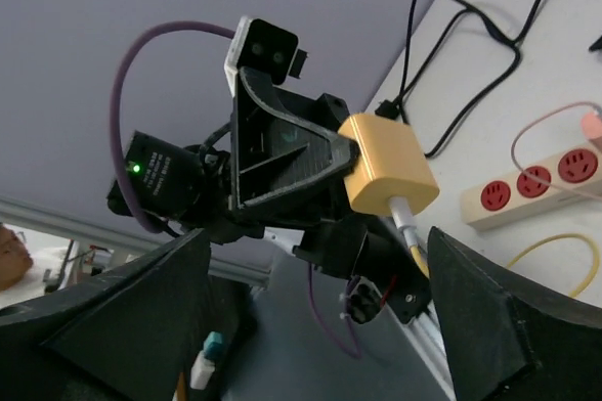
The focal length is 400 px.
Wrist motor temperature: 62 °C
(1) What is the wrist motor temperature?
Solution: 62 °C
(2) My fingers vs the white power strip @ [548, 180]: how far apart, left to right? (in centimetres) Roughly is fine. Say it as you would aloud.
Solution: right: twenty-three centimetres
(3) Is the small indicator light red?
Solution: No, the small indicator light is green.
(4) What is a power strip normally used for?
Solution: Plugging in several electrical devices
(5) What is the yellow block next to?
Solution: The yellow block is next to the black gripper of a robot arm.
(6) remaining gripper advance to the white power strip @ [548, 180]? (in centimetres) Roughly is fine. Say it as you would aloud.
Solution: nineteen centimetres
